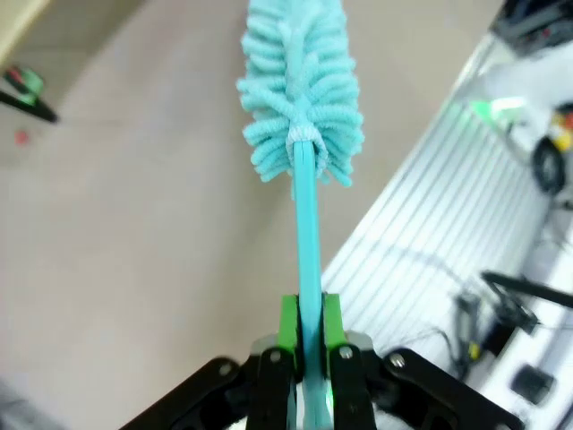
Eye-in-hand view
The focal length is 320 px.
Input: Between the handle @ (309, 241) and pixel (500, 348), which is at greater depth?
Output: pixel (500, 348)
Input: How much larger is the depth of pixel (24, 146) than that of pixel (326, 30) in cm? Digits only.
Output: 16.0
Input: The handle @ (309, 241) is how far from pixel (166, 159) in cm? Digits only.
Output: 27.9
Input: Depth estimate for pixel (166, 159), please. Measure in cm. Digits only.
Output: 35.5
Input: From the camera, how far is pixel (315, 30) in cm? Digits only.
Output: 15.1
Input: Which of these is closer to the viewer: pixel (21, 146) or pixel (457, 66)?
Output: pixel (21, 146)
